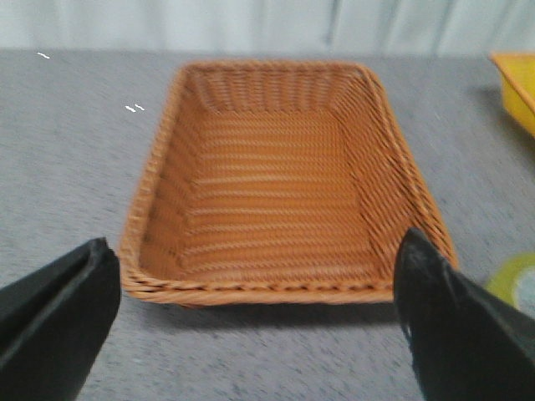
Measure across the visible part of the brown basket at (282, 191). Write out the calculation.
Real size: about 23.9 cm
Edges: (139, 184), (422, 180)
Size in the image = sqrt((422 - 139)^2 + (184 - 180)^2) = 283 px
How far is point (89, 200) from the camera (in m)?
0.411
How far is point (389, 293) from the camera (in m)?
0.271
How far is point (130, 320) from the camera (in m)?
0.318
